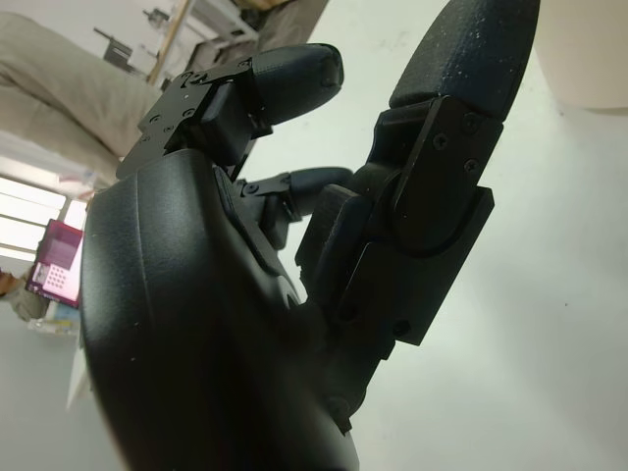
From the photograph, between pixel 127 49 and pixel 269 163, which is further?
pixel 127 49

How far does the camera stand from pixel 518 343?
0.15 meters

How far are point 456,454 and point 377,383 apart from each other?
0.06 m

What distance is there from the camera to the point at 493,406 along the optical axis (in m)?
0.15

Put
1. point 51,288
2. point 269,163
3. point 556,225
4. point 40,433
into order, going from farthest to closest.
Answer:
point 40,433 > point 51,288 > point 269,163 > point 556,225

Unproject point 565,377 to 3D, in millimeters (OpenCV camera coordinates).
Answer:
(120, 69, 132)

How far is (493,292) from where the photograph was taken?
16.6 centimetres

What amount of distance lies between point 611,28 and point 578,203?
8.4 cm

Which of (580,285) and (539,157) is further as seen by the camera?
(539,157)

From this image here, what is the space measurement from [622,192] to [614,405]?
0.316 ft

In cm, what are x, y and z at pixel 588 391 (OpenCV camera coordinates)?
(12.5, 7.2, 12.4)

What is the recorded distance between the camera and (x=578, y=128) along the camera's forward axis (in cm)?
15.7

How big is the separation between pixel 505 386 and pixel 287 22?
7.677 feet

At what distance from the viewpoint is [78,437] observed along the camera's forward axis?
5.228 ft

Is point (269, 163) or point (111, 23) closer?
point (269, 163)

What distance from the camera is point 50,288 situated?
1098 millimetres

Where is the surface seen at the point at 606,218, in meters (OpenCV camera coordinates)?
(0.145, -0.005, 0.138)

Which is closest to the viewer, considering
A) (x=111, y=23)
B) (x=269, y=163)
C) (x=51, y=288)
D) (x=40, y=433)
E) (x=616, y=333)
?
(x=616, y=333)

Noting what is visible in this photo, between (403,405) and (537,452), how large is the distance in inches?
2.79

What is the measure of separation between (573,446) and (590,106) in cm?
16.7

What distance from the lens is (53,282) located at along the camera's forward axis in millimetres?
1100

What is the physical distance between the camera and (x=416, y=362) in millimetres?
187

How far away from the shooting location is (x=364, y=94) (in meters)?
0.32
